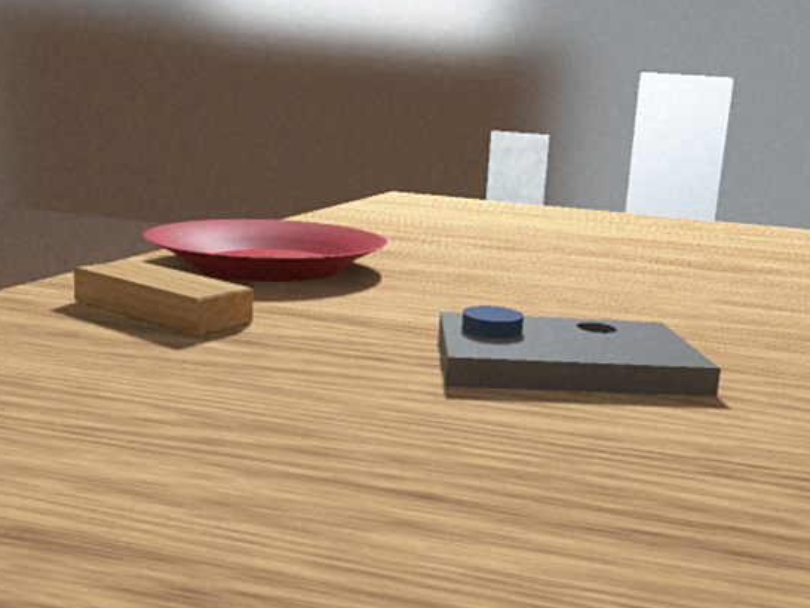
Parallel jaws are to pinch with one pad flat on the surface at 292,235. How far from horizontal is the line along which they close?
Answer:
Around 61°.
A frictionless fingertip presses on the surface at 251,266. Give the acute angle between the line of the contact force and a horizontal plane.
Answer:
Around 58°.
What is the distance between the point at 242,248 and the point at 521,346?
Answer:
Around 29.3 cm.
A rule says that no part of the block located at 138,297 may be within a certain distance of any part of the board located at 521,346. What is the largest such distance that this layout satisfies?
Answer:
Around 9.2 cm.
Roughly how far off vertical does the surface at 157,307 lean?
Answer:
Around 0°.
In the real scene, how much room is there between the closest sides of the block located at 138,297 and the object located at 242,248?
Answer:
Around 2.8 cm.
